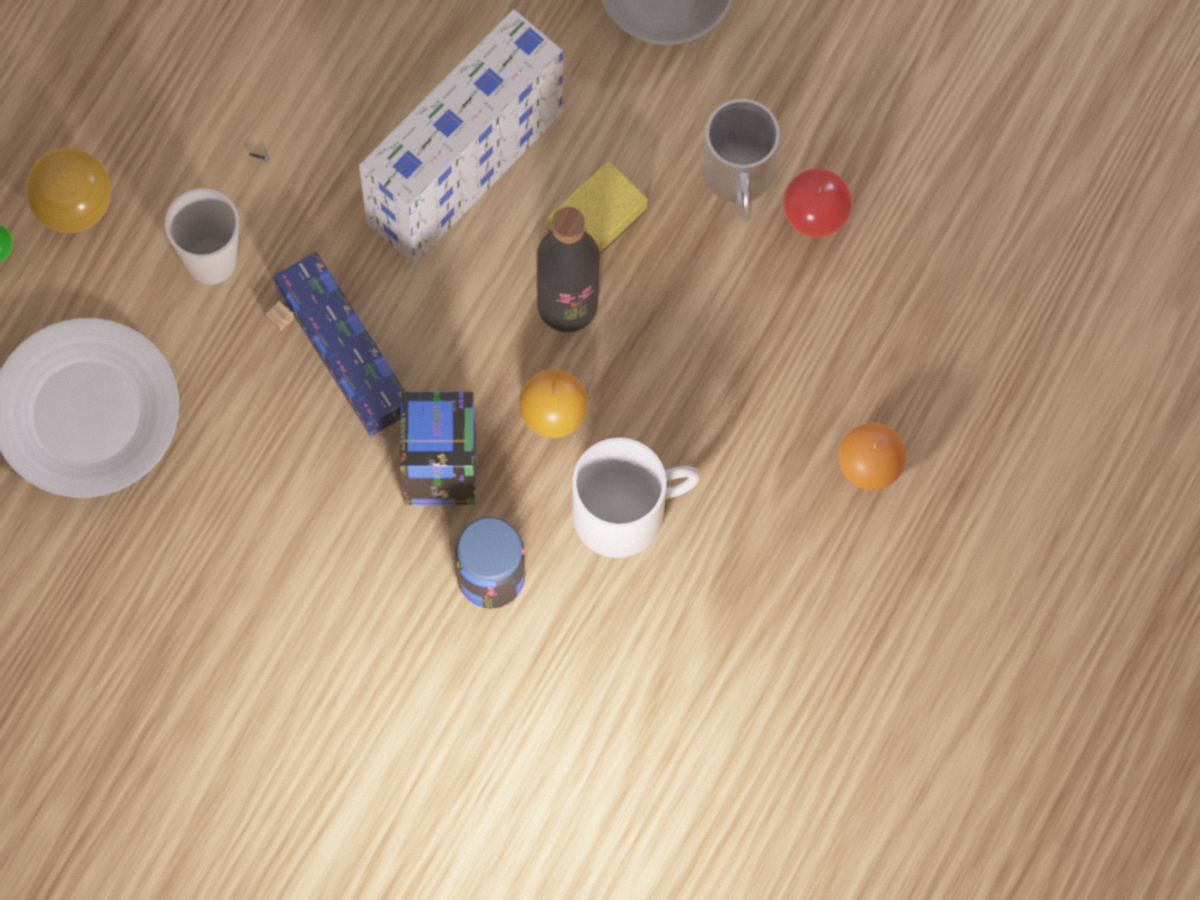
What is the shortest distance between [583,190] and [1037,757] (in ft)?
2.31

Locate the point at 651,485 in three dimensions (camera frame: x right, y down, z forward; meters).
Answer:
(0.050, 0.034, 3.968)

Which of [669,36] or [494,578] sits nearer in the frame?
[494,578]

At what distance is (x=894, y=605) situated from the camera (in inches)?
155.47

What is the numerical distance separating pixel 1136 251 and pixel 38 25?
1113 mm

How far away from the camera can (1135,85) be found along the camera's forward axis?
161.76 inches

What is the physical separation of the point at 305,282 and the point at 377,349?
0.323 ft

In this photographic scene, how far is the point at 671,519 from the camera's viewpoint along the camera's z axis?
3971 mm

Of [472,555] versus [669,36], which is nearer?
[472,555]

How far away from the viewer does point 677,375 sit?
4014mm

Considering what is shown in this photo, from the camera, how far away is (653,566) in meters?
3.96

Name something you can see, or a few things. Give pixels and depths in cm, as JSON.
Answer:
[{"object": "mug", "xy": [740, 152], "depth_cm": 407.9}, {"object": "box", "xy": [341, 342], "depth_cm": 398.2}]

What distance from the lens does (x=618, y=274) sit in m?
4.04

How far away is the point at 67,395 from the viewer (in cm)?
399.7

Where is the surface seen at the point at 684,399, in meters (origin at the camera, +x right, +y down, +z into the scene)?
(0.082, -0.049, 4.007)

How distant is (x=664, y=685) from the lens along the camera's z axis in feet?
12.87

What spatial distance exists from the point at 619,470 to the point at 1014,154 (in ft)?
1.68
